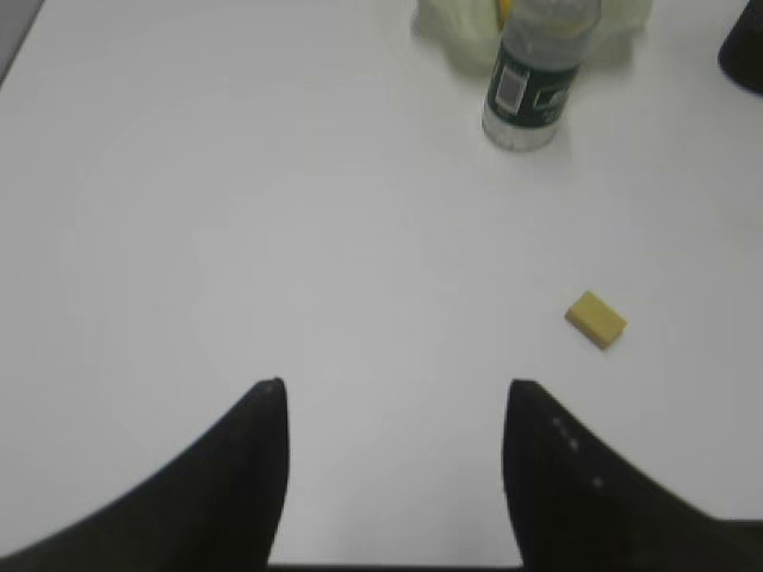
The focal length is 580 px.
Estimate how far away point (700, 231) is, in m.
0.420
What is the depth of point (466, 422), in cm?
33.7
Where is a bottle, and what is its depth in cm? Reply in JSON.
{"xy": [546, 32], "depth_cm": 37.2}
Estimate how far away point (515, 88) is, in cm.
40.8
